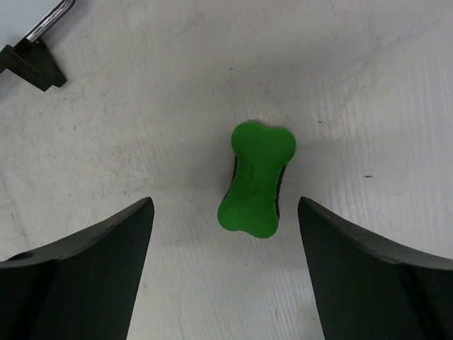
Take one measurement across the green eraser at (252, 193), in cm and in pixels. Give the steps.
Physical size ≈ 6.8 cm
Edges: (245, 231), (266, 126)
Apparent size = sqrt((266 - 245)^2 + (231 - 126)^2) = 107 px
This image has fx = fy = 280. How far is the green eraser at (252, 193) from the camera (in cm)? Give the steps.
Depth = focal length * physical size / apparent size = 280 * 6.8 / 107 = 17.8 cm
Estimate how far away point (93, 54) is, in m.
0.20
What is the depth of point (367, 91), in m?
0.17
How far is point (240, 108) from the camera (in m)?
0.19
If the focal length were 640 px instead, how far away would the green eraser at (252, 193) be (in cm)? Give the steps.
Depth = focal length * physical size / apparent size = 640 * 6.8 / 107 = 40.7 cm
